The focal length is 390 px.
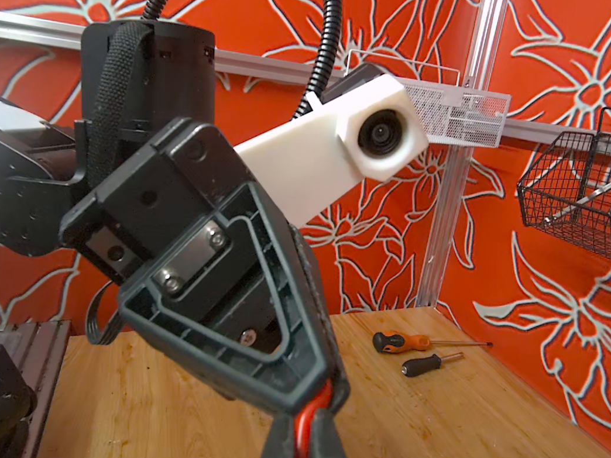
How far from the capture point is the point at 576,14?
0.64 meters

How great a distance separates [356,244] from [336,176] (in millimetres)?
667

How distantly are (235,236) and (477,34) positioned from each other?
2.730 feet

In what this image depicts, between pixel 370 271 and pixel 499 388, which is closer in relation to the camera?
pixel 499 388

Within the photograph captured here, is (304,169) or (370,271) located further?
(370,271)

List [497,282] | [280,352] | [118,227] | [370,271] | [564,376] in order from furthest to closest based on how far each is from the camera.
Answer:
[370,271]
[497,282]
[564,376]
[118,227]
[280,352]

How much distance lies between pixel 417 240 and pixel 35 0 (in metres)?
0.80

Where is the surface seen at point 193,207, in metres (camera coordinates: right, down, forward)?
(-0.044, -0.008, 0.154)

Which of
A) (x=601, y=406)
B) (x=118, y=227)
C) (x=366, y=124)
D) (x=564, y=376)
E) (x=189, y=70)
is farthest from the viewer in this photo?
(x=564, y=376)

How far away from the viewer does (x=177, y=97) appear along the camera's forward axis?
209 millimetres

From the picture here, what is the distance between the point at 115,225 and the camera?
0.483 feet

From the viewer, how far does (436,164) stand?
86.0cm

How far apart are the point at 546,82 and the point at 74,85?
772 mm

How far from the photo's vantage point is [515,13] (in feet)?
2.42

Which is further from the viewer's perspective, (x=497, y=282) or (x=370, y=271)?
(x=370, y=271)

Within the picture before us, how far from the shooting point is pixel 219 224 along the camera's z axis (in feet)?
0.50

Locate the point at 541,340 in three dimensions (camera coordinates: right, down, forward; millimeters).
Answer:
(415, 181, 702)

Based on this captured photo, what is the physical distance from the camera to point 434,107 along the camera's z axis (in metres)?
0.61

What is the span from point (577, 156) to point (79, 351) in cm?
81.8

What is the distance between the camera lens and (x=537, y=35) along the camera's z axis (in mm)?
698

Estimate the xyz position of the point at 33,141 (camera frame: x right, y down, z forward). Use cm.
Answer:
(-17.7, -5.4, 25.2)

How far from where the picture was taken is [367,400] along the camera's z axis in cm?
59.6

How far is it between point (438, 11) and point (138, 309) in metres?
0.80
